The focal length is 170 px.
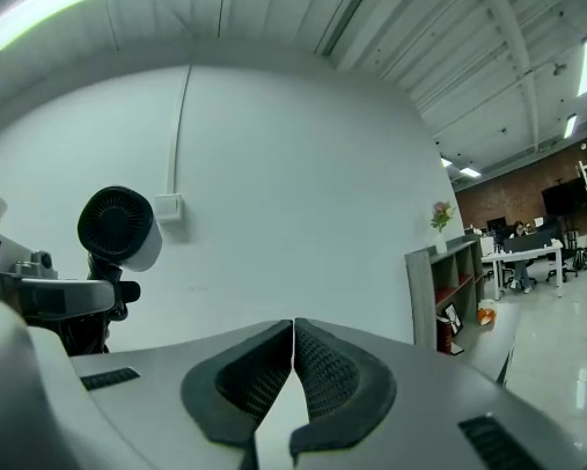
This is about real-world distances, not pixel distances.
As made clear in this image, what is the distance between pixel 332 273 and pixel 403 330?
53.4cm

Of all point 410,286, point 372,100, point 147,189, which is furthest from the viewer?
point 372,100

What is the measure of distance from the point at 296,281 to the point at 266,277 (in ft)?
0.362

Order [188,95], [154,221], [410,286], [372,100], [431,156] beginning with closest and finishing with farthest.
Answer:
[154,221] → [188,95] → [410,286] → [372,100] → [431,156]

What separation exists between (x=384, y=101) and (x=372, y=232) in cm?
121.5

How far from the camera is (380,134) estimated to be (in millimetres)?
983

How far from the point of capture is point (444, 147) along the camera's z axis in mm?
2763

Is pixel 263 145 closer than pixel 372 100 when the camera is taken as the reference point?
Yes

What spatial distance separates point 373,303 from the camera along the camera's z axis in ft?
2.328

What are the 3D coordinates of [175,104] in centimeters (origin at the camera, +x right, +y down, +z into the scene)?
(-51.5, -56.7, 57.2)

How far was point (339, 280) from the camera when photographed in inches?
26.56

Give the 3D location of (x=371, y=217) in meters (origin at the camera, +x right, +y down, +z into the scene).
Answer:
(0.372, -0.086, 0.797)

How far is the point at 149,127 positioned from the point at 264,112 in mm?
502

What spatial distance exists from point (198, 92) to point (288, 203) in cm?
68.9

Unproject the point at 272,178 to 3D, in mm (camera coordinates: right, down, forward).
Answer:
(-81, -218, 661)

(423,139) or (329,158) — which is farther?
(423,139)

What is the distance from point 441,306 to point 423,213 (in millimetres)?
627

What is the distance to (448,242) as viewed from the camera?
1.024 metres

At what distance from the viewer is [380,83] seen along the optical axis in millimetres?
1216

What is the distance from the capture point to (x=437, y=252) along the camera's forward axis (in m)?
0.902

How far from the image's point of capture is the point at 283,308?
1.905 feet

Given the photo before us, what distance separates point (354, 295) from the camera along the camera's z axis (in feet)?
2.248

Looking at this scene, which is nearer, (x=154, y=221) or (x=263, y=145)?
(x=154, y=221)
